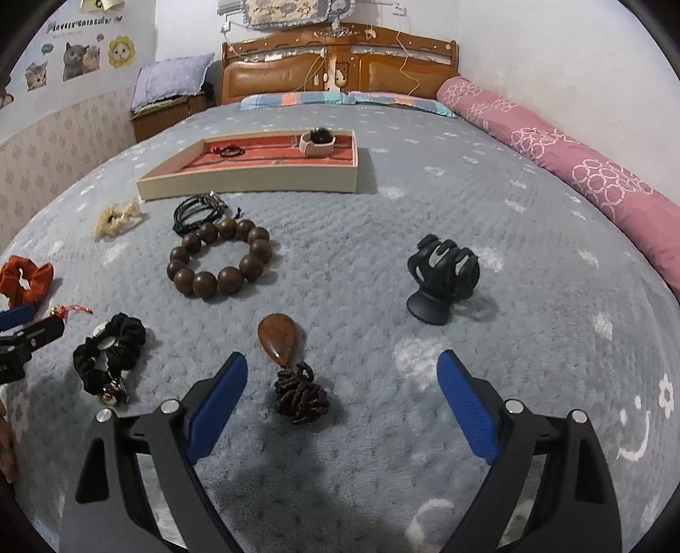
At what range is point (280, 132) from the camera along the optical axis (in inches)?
18.06

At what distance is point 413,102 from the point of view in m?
1.244

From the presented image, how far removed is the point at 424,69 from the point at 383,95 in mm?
501

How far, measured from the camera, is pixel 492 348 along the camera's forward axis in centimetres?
14.4

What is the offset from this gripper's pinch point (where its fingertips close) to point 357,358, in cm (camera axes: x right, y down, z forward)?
(0.8, 0.8, 1.5)

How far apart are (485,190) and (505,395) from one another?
1.080 ft

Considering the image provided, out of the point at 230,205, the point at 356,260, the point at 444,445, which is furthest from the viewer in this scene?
the point at 230,205

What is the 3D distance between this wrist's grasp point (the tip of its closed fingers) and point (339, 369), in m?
0.016

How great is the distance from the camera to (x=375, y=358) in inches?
5.66

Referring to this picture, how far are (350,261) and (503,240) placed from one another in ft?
0.563

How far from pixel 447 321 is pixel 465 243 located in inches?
4.19

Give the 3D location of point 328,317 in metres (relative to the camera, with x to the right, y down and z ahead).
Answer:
(-0.008, 0.025, 0.168)

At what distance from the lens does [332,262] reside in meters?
0.210

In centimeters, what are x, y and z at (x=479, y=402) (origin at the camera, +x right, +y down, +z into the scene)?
(4.6, 4.1, 7.1)

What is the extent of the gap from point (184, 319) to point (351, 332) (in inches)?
4.58

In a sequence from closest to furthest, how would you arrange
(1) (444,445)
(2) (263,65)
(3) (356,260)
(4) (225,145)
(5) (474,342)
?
(1) (444,445) → (5) (474,342) → (3) (356,260) → (4) (225,145) → (2) (263,65)

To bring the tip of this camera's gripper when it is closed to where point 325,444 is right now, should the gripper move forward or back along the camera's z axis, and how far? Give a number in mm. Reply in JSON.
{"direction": "back", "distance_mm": 24}

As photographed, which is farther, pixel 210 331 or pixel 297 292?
pixel 297 292

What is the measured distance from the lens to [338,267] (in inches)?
8.09

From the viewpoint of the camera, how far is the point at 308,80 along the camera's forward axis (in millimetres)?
1416

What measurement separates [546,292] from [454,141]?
0.614 m

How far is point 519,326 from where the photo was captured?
0.513 feet

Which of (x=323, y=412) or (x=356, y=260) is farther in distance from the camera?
(x=356, y=260)

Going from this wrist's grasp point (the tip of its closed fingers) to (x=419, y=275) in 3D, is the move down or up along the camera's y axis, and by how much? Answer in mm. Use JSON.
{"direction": "up", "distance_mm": 40}

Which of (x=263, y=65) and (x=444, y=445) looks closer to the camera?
(x=444, y=445)

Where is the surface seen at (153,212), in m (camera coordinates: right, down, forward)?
(-0.252, -0.090, 0.278)

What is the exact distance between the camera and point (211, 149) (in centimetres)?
46.9
